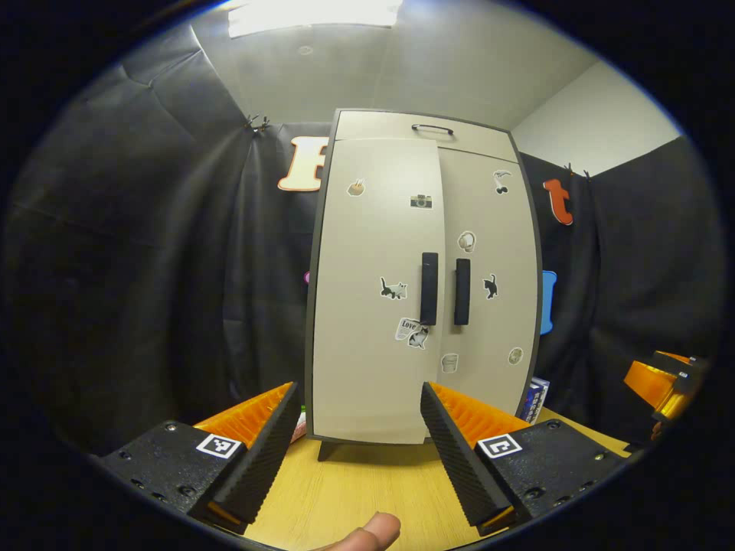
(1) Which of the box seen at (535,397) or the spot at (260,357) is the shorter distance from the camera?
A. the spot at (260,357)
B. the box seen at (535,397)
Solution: B
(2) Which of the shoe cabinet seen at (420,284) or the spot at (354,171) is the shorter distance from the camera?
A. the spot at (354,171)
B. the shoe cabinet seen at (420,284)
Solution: B
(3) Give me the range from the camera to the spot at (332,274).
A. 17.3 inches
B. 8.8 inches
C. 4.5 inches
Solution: A
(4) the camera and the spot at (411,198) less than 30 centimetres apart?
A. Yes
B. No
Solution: B
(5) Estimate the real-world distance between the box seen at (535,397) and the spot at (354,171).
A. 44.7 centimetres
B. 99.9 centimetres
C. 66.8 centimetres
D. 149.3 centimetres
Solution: C
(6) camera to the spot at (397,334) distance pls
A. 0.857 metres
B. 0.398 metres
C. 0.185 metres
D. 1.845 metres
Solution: B
